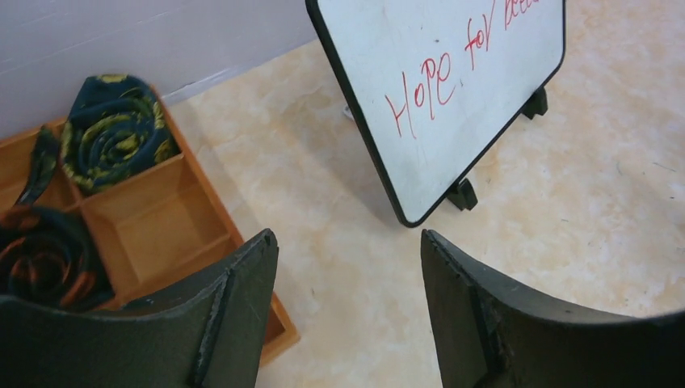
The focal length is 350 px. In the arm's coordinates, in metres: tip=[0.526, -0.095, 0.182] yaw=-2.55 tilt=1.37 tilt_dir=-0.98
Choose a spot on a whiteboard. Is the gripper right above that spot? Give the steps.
Whiteboard: pixel (452, 90)
Where the gripper would land: (345, 310)
Gap right in the picture ≈ 0.085 m
Gap up in the picture ≈ 0.156 m
Picture right, in the arm's axes = (cos(yaw), sin(yaw)) = (cos(-2.55), sin(-2.55)) = (-0.830, -0.558)
Picture up, in the arm's axes = (-sin(yaw), cos(yaw)) = (0.558, -0.830)
Move = gap right × picture right + gap up × picture up = 0.085 × (-0.830, -0.558) + 0.156 × (0.558, -0.830) = (0.016, -0.177) m
New position = tip + move = (0.526, -0.095) + (0.016, -0.177) = (0.542, -0.272) m
Distance to move = √(0.016² + (-0.177)²) = 0.178 m
Lined up (within 0.02 m)? 0.178 ≥ 0.02, so no
